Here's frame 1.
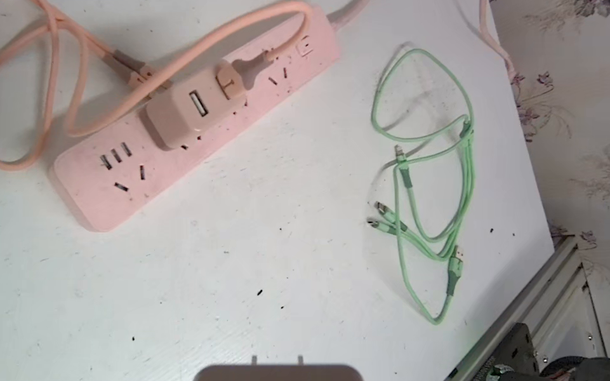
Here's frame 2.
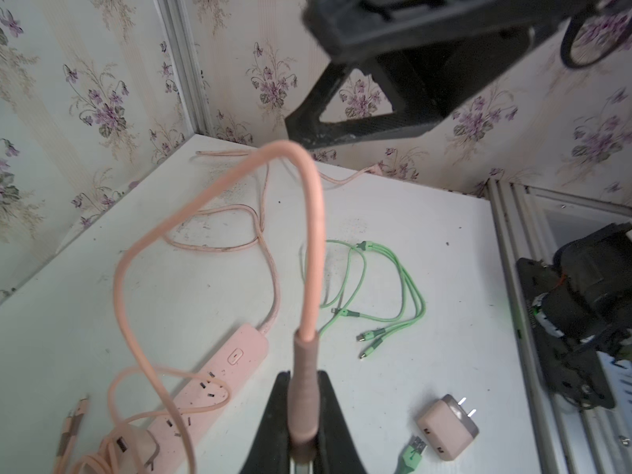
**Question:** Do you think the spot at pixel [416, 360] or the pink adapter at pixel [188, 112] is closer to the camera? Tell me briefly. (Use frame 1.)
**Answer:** The pink adapter at pixel [188, 112] sits closer.

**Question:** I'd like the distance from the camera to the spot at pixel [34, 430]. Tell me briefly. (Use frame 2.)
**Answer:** It's 10.8in away.

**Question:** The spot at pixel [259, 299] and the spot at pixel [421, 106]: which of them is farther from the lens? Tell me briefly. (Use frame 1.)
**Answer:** The spot at pixel [421, 106] is deeper.

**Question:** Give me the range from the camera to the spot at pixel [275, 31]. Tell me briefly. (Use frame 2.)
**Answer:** Close to 21.2in.

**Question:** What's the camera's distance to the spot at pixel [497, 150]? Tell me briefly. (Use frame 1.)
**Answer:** Approximately 21.7in.

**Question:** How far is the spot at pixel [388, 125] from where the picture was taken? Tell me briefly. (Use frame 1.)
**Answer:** It's about 16.5in away.

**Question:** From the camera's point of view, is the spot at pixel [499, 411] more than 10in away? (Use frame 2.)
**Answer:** yep

